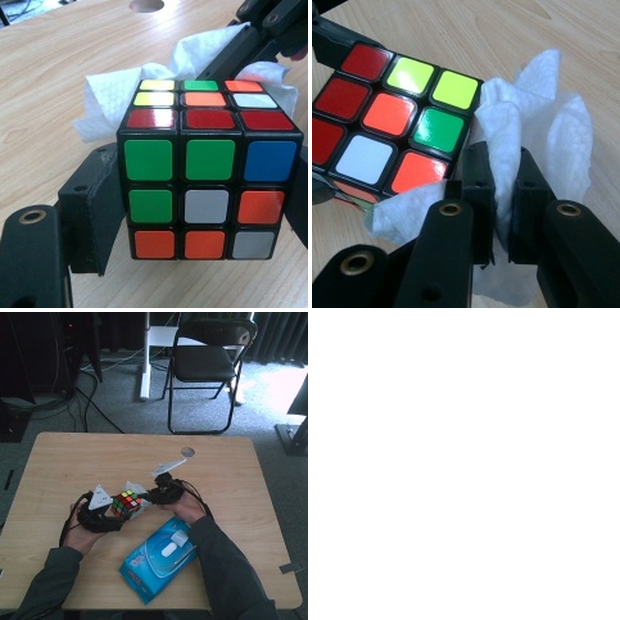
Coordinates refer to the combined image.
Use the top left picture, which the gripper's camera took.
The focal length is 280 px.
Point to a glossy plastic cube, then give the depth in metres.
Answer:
(209, 168), 0.083 metres

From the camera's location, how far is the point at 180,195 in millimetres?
89

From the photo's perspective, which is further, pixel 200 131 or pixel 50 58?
pixel 50 58

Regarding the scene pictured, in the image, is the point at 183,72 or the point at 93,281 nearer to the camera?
the point at 183,72

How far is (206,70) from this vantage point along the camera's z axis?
13.1 centimetres

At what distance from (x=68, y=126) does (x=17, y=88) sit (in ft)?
0.277

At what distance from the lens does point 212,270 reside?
6.34 inches

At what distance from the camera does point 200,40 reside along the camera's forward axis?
0.421 feet

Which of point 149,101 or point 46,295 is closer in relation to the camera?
point 46,295

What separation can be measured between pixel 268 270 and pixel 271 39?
126 mm

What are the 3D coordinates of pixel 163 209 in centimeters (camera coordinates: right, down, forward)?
(0.3, 1.8, 9.2)

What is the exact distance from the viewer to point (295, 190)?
8.0cm

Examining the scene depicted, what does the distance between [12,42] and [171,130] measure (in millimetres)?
338

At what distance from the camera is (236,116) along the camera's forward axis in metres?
0.085

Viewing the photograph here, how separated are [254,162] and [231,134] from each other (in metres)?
0.012

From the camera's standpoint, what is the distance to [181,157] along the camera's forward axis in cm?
8.3

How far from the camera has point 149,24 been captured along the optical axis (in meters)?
0.353

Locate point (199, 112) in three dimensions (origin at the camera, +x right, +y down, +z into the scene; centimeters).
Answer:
(1.5, -1.3, 8.8)
